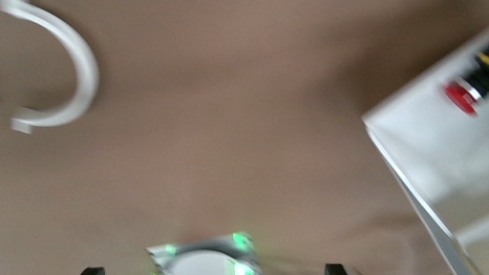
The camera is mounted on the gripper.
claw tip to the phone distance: No phone in this image
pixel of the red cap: (x=459, y=96)
